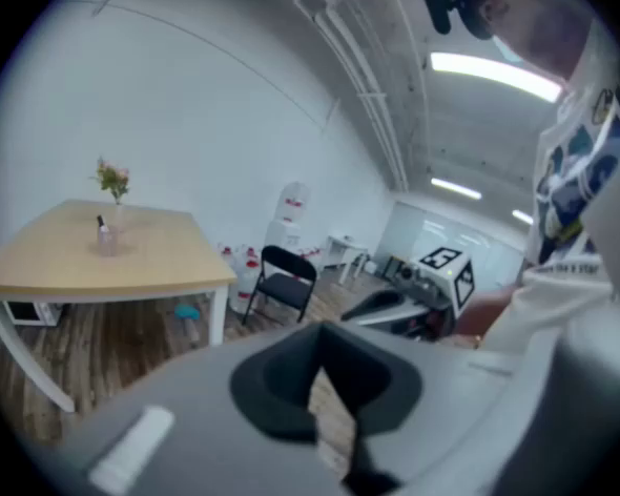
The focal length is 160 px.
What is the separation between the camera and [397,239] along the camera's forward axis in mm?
4788

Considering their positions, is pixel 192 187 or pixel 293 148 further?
pixel 293 148

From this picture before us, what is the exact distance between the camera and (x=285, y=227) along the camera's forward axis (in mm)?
1765

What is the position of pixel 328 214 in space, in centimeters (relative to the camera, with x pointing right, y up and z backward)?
(32.6, 59.2, -276.6)

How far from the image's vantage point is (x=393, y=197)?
5.08m

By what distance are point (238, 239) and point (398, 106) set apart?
13.070 feet

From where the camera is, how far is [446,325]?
0.497ft

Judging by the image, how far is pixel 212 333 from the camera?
64.2 cm

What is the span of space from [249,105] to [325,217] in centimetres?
196.1

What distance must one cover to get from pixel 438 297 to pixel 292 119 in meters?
2.08

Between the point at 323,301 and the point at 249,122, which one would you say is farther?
the point at 323,301

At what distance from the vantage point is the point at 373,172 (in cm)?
361.1

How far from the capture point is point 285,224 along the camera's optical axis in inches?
69.99

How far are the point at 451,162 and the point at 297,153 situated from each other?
14.510ft

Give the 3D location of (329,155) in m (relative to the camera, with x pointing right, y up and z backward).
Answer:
(0.289, 1.436, -2.207)

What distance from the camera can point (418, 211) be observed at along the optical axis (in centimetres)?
448.6

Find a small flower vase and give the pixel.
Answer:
(111, 181)

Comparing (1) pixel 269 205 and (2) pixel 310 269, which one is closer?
(2) pixel 310 269
